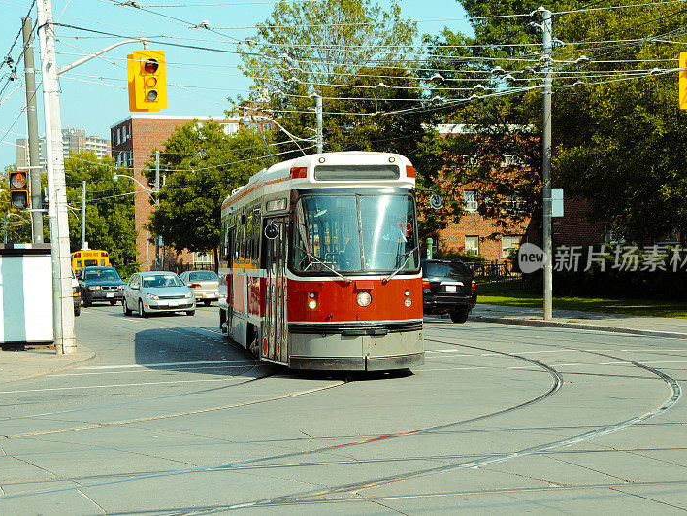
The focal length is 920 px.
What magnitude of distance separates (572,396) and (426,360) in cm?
539

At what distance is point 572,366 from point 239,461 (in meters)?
8.88

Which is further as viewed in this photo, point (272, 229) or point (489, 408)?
point (272, 229)

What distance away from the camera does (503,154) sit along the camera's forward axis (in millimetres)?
45734

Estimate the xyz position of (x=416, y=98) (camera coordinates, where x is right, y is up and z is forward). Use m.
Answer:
(3.95, 8.59, 49.84)

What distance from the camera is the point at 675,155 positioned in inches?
1060

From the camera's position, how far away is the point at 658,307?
106ft

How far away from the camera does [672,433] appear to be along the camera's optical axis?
918 cm

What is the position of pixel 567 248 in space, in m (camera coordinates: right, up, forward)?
(10.42, 0.45, 43.01)

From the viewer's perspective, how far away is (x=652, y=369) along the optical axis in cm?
1507

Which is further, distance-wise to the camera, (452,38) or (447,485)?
(452,38)

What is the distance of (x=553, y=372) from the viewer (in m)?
14.8

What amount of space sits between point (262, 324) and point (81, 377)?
3.29 meters

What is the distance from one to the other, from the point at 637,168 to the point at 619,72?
285 cm

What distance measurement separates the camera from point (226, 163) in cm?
6464

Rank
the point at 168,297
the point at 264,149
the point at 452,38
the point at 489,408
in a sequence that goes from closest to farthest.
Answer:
the point at 489,408
the point at 168,297
the point at 452,38
the point at 264,149

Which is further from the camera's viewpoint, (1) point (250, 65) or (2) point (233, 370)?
(1) point (250, 65)

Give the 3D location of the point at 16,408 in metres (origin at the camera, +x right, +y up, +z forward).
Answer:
(-4.36, -2.01, 12.35)

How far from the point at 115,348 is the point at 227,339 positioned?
276 centimetres

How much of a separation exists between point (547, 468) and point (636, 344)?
13.6m

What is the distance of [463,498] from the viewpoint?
6.68 metres

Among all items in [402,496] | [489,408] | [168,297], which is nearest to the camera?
[402,496]

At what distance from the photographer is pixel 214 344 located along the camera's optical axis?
71.3ft
